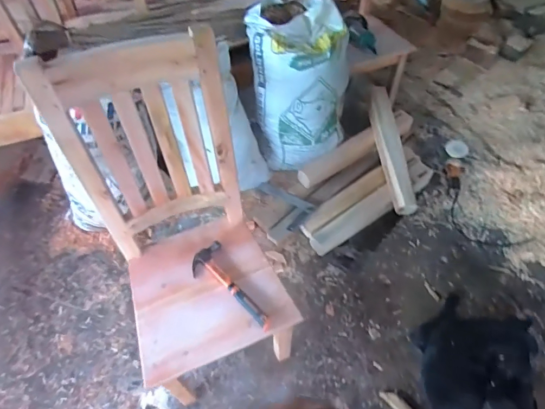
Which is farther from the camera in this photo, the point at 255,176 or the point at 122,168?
the point at 255,176

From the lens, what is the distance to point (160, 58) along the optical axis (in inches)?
31.98

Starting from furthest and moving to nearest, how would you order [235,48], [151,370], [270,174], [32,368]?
[270,174] > [235,48] > [32,368] > [151,370]

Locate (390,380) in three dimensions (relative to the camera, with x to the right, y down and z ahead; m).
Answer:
(0.428, 0.640, 1.351)

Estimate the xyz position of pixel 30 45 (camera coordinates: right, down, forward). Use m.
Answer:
(-0.806, -0.531, 1.291)

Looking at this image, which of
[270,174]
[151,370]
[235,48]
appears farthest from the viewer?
[270,174]

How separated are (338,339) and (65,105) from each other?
119.5 centimetres

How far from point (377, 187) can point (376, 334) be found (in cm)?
68.4

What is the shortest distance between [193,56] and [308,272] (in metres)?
1.05

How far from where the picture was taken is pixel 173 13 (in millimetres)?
1744

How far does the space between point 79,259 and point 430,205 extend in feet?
5.36

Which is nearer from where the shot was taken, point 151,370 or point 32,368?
point 151,370

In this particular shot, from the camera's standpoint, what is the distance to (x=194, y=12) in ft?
5.88

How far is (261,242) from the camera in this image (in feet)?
5.63

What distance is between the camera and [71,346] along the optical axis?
145.3 centimetres

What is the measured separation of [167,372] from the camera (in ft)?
3.25

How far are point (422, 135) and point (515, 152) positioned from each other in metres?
0.47

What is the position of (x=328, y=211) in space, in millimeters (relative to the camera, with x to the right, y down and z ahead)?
(262, 32, 1733)

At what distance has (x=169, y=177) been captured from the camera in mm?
1070

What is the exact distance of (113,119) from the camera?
34.42 inches

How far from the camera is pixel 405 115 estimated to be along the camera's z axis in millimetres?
2018

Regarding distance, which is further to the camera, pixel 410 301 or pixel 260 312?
pixel 410 301

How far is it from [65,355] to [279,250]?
918 mm
